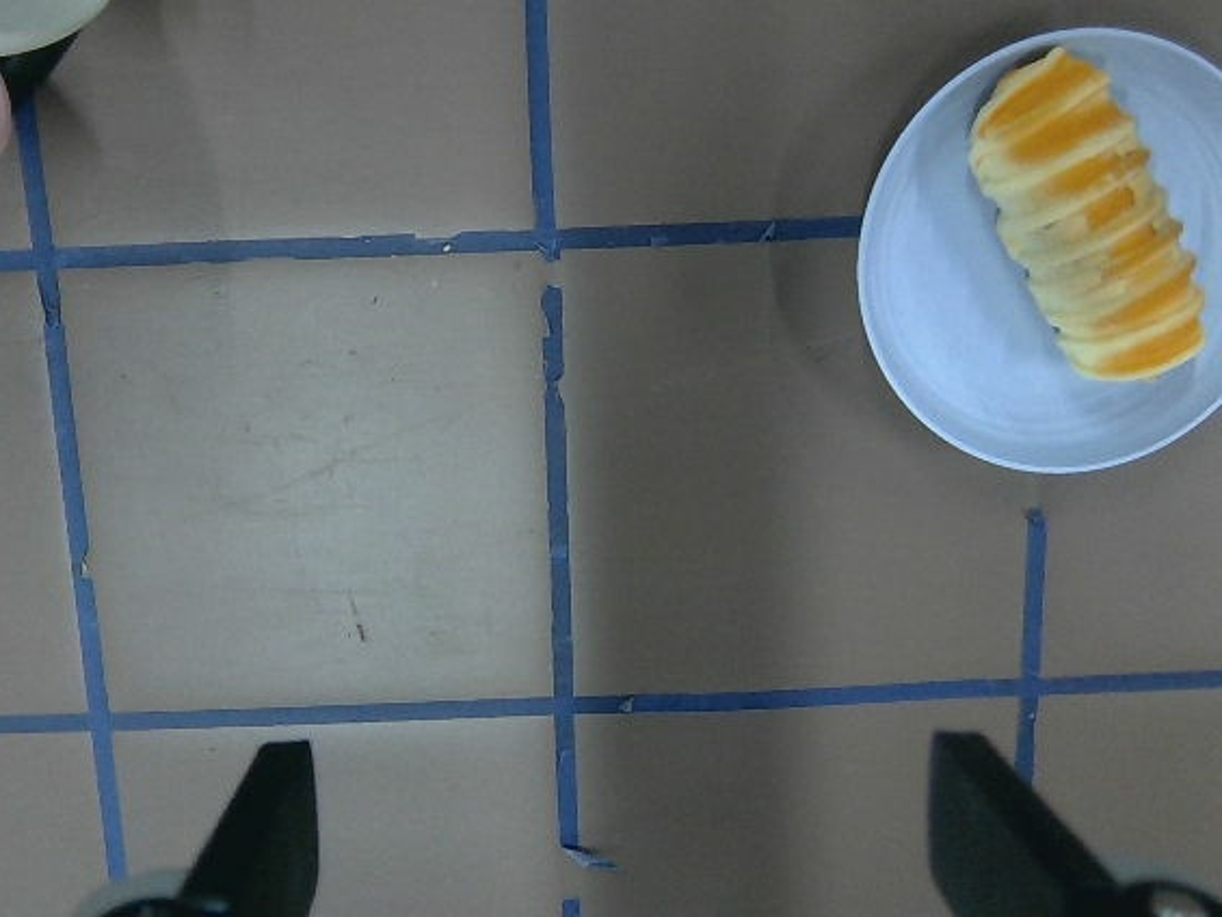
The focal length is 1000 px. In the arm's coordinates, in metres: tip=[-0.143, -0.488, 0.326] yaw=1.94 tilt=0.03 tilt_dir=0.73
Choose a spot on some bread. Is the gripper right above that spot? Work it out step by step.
Bread: at (1060, 158)
Spot straight below the gripper: (559, 424)
Gap right in the picture ≈ 0.215 m
Gap up in the picture ≈ 0.117 m
Picture right, in the arm's axes = (cos(yaw), sin(yaw)) = (cos(1.94), sin(1.94)) = (-0.361, 0.933)
Picture up, in the arm's axes = (-sin(yaw), cos(yaw)) = (-0.933, -0.361)
Move = gap right × picture right + gap up × picture up = 0.215 × (-0.361, 0.933) + 0.117 × (-0.933, -0.361) = (-0.187, 0.158) m
Goal = tip + move = (-0.143, -0.488) + (-0.187, 0.158) = (-0.330, -0.330) m
Distance to move = √((-0.187)² + 0.158²) = 0.245 m
Lined up (within 0.02 m)? 0.245 ≥ 0.02, so no
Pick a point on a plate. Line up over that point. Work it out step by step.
Plate: at (970, 355)
Spot straight below the gripper: (559, 424)
Gap right in the picture ≈ 0.198 m
Gap up in the picture ≈ 0.030 m
Picture right, in the arm's axes = (cos(yaw), sin(yaw)) = (cos(1.94), sin(1.94)) = (-0.361, 0.933)
Picture up, in the arm's axes = (-sin(yaw), cos(yaw)) = (-0.933, -0.361)
Move = gap right × picture right + gap up × picture up = 0.198 × (-0.361, 0.933) + 0.030 × (-0.933, -0.361) = (-0.099, 0.174) m
Goal = tip + move = (-0.143, -0.488) + (-0.099, 0.174) = (-0.242, -0.314) m
Distance to move = √((-0.099)² + 0.174²) = 0.200 m
Lined up before moving (within 0.02 m)? 0.200 ≥ 0.02, so no
